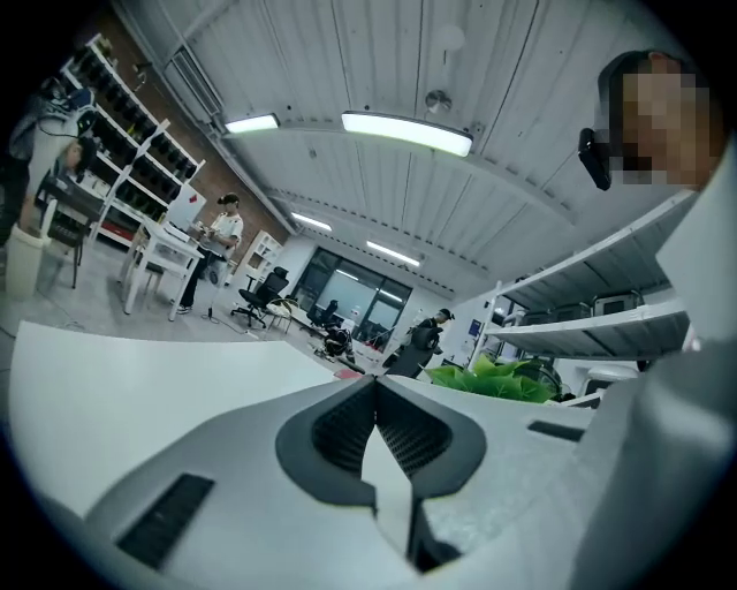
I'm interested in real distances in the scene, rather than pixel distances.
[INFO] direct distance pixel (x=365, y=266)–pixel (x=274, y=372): 14.6 ft
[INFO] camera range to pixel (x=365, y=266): 15.6 ft
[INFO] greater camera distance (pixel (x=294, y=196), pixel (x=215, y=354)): Pixel (x=294, y=196)
